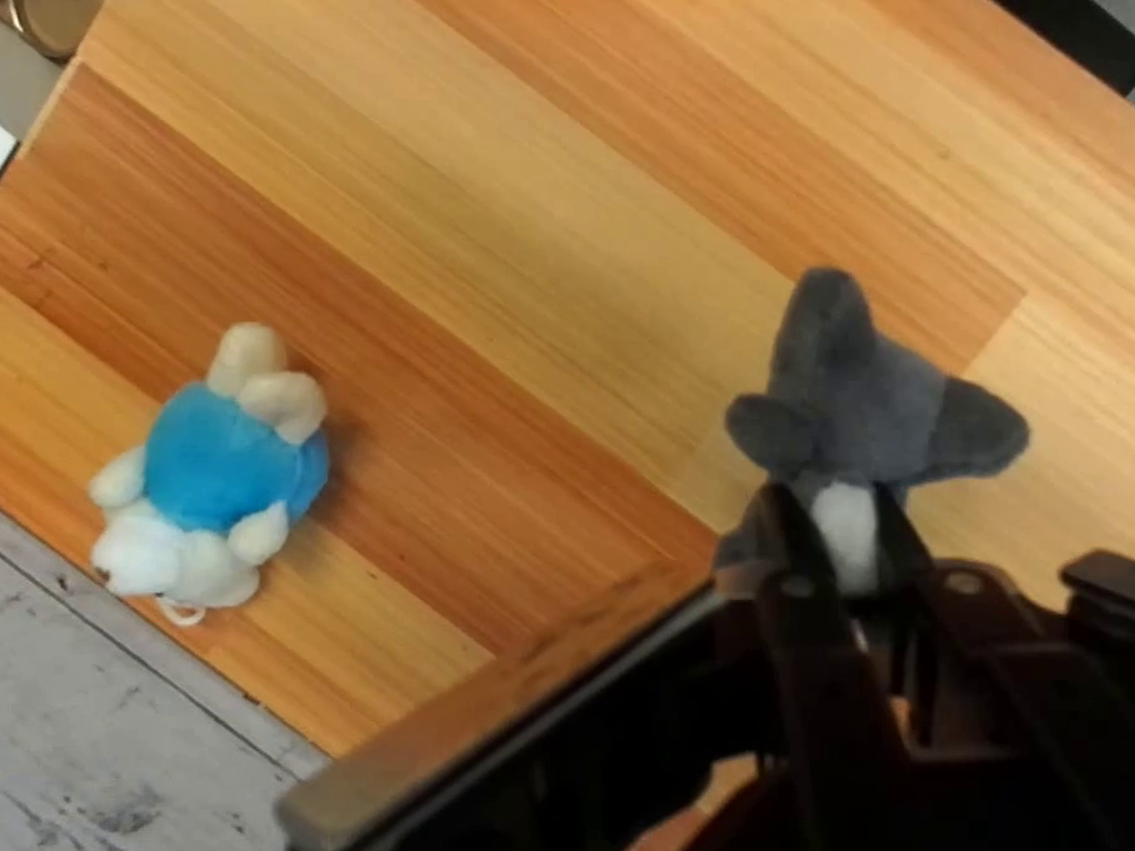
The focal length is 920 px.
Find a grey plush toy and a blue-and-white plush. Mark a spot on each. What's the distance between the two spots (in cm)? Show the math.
Grey plush toy: at (856, 399), depth ≈ 17.2 cm
Blue-and-white plush: at (219, 464), depth ≈ 20.8 cm
Difference across the image ≈ 13.8 cm
Depth difference = 20.8 - 17.2 = 3.6 cm
Straight-line distance = √(difference across the image² + depth difference²) = √(13.8² + 3.6²) = 14.3 cm
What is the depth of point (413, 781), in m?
0.089
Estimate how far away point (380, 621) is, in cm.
24.6
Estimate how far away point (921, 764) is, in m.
0.090
